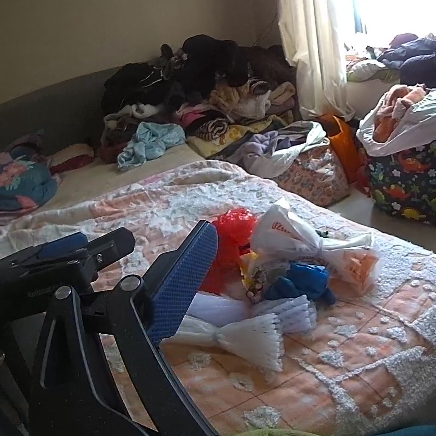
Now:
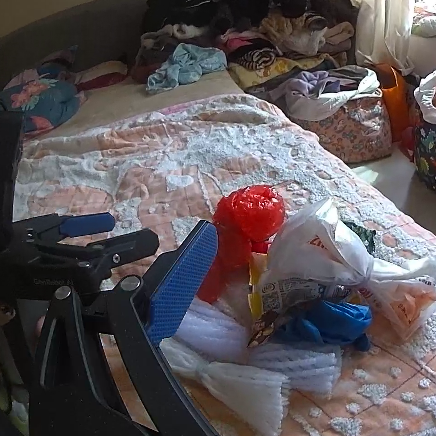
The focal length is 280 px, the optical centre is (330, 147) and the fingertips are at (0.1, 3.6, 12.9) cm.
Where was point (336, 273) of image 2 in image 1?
[297, 245]
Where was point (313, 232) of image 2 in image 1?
[274, 218]
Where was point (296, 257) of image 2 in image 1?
[267, 237]
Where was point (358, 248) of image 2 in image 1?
[309, 228]
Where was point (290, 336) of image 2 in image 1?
[275, 295]
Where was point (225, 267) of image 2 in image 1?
[222, 268]
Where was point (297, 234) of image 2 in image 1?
[264, 222]
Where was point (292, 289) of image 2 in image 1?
[272, 269]
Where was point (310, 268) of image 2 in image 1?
[278, 243]
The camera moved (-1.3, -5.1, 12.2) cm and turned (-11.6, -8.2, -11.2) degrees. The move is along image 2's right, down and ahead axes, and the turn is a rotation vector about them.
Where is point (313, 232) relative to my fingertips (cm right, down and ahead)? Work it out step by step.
Same point in image 1: (274, 218)
Lens distortion: small
With the camera's turn undone = (274, 218) rotated by (11.6, 8.2, 11.2) degrees = (309, 152)
Disparity in y = 152 − 232 = -80 px
Pixels from centre = 152 − 147 = 5 px
Depth = (focal length × move down − pixels from centre × move ahead) ÷ disparity = (280 × (-5.1) − 5 × 12.2) ÷ (-80) = (-1428 − 61) ÷ (-80) = -1489 ÷ (-80) = 18.6 cm
Right of the camera ≈ -1.2 cm
Down from the camera ≈ 5.8 cm
From the fingertips = (right, down, depth) − fingertips = (-1.2, 5.8, 18.6) − (0.1, 3.6, 12.9) = (-1.3, 2.2, 5.7) cm
Between the fingers? no
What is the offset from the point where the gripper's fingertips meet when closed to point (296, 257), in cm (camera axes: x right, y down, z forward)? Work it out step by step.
Same point in image 1: (267, 237)
Lens distortion: small
With the camera's turn undone = (267, 237) rotated by (11.6, 8.2, 11.2) degrees = (300, 167)
Disparity in y = 167 − 257 = -90 px
Pixels from centre = 167 − 147 = 20 px
Depth = (focal length × move down − pixels from centre × move ahead) ÷ disparity = (280 × (-5.1) − 20 × 12.2) ÷ (-90) = (-1428 − 244) ÷ (-90) = -1672 ÷ (-90) = 18.6 cm
Right of the camera ≈ -2.4 cm
Down from the camera ≈ 7.8 cm
From the fingertips = (right, down, depth) − fingertips = (-2.4, 7.8, 18.6) − (0.1, 3.6, 12.9) = (-2.5, 4.2, 5.7) cm
Between the fingers? no
